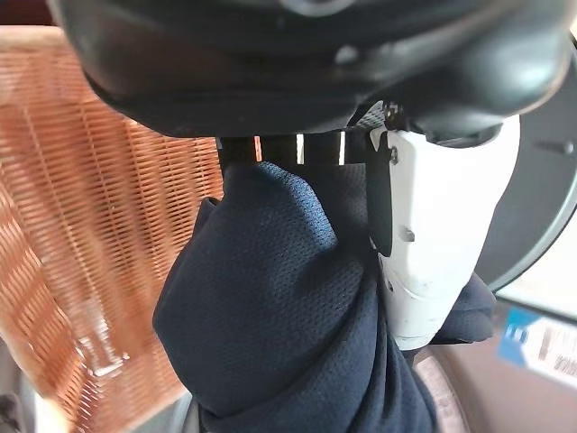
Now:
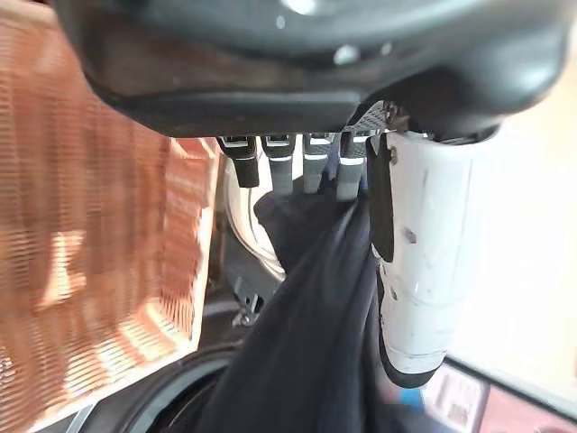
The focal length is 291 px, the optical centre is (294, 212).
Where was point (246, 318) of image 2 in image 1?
hidden
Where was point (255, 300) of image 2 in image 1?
hidden
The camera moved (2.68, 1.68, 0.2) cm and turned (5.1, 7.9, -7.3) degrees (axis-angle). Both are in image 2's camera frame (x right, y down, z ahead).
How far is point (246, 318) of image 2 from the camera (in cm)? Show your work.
Match in image 1: hidden, so can't triangulate
Estimated depth ≈ 43.1 cm
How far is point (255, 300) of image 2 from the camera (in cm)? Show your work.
Match in image 1: hidden, so can't triangulate
Estimated depth ≈ 41.9 cm
